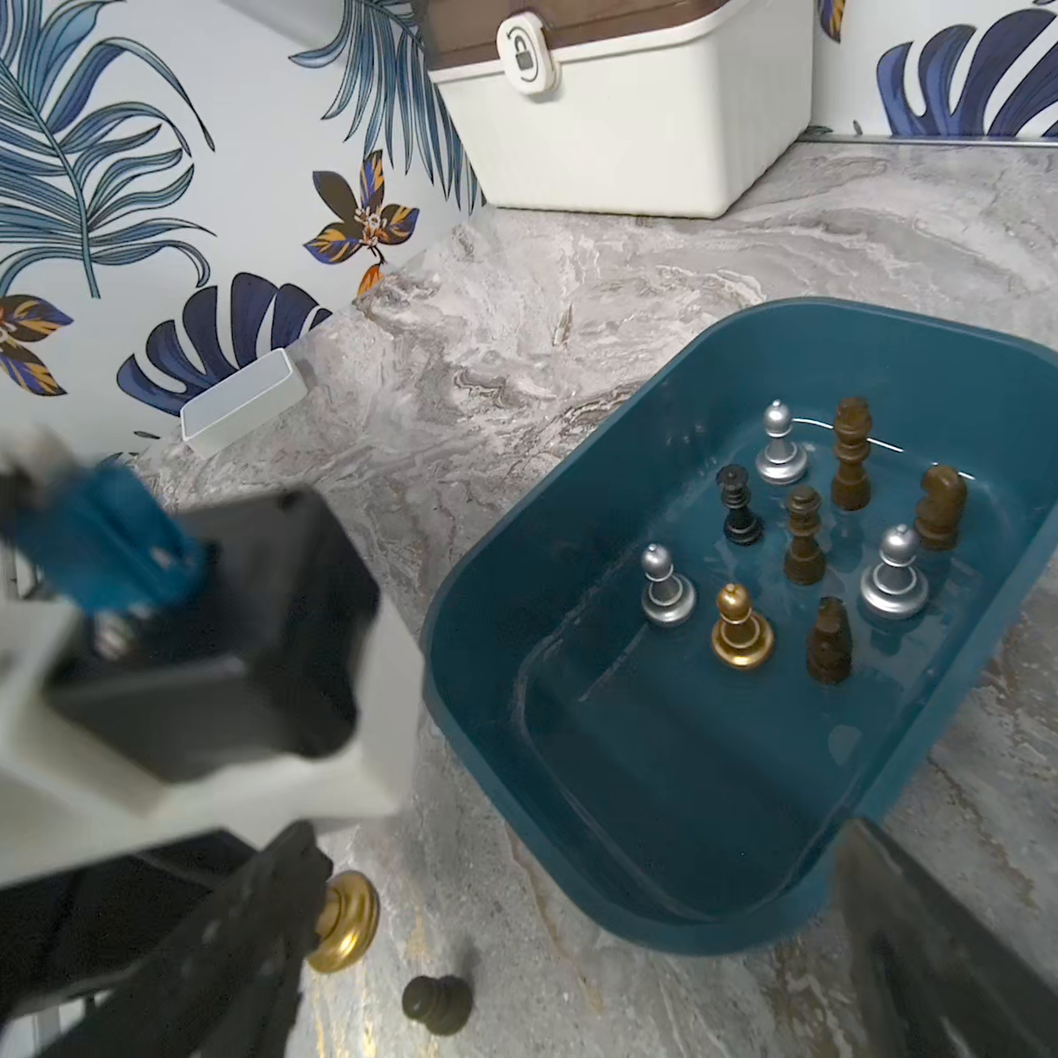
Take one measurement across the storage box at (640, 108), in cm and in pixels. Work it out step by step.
Physical size ≈ 33.5 cm
Opposite edges: (448, 108), (809, 108)
Apparent size = 809 - 448 = 361 px
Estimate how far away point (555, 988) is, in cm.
19.9
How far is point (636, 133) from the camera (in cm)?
48.2
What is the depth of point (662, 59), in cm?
42.8
